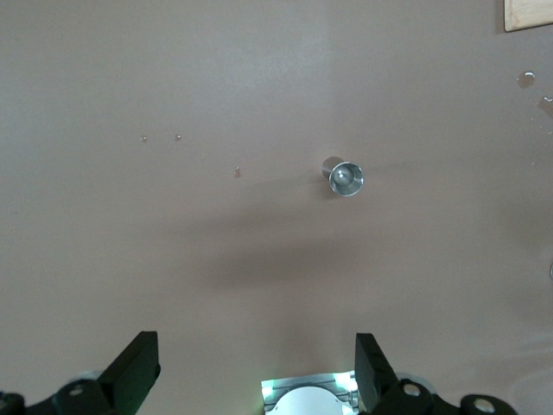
Question: Width of the small metal cup at [344, 175] please. (Unit: cm)
Answer: Edge to edge, the small metal cup at [344, 175] spans 7.5 cm.

